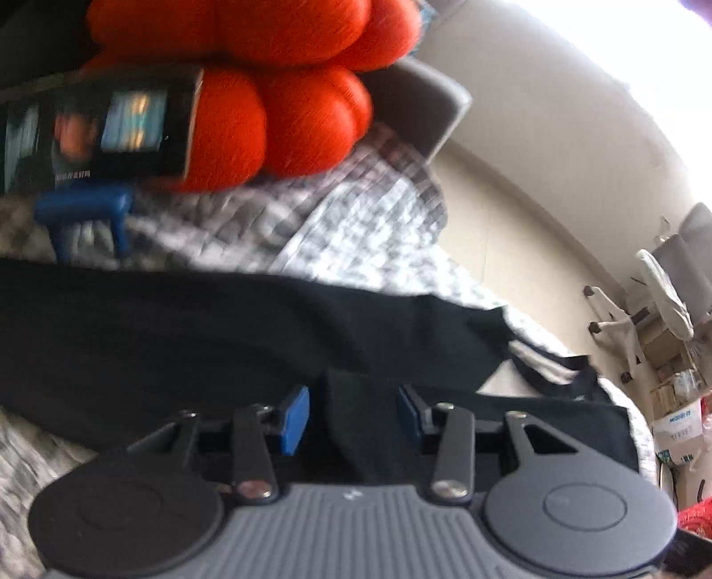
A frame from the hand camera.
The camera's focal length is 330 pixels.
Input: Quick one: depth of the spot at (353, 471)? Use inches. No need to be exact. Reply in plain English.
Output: The z-distance from the camera to the spot at (353, 471) is 6 inches.
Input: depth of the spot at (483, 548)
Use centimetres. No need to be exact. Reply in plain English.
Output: The z-distance from the camera to the spot at (483, 548) is 4 centimetres.
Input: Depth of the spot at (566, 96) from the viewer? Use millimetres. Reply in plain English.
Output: From the viewpoint of this photo, the spot at (566, 96) is 1231 millimetres away.
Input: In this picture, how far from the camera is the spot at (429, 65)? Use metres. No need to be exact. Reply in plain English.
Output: The camera is separated from the spot at (429, 65) by 1.42 metres.
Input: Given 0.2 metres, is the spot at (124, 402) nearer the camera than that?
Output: yes
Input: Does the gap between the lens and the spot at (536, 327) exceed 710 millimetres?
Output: no
